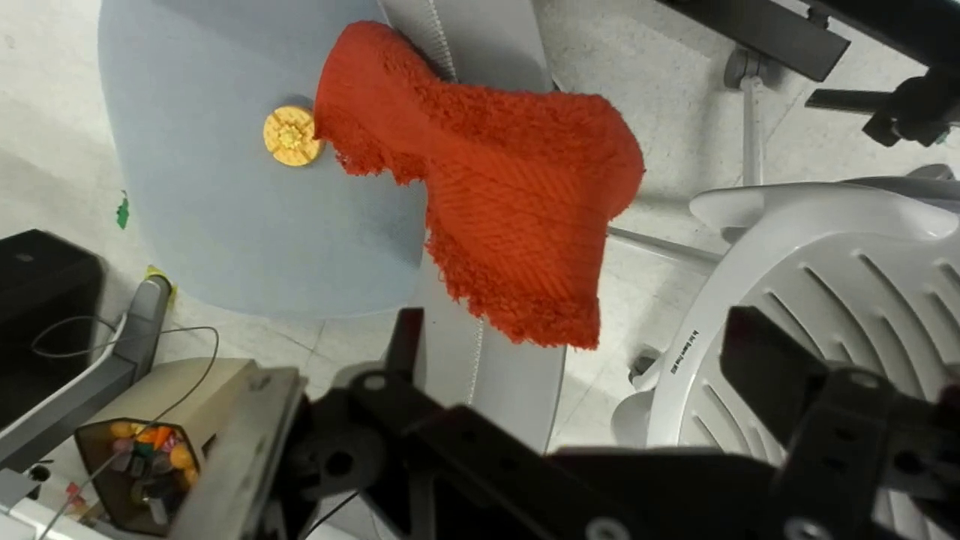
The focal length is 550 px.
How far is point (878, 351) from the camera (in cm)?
46.2
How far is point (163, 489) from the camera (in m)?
1.268
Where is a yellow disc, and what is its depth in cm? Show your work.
Pixel: (292, 136)
Edges: (281, 105), (301, 166)
Size in the image = √((301 - 281)² + (166 - 105)²) = 64 px
Real size ≈ 7.5 cm
Distance from the camera = focal length · real size / size in the image = 550 · 7.5 / 64 = 64.5 cm
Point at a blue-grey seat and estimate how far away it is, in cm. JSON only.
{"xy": [247, 217], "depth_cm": 73.5}
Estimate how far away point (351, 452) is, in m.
0.114
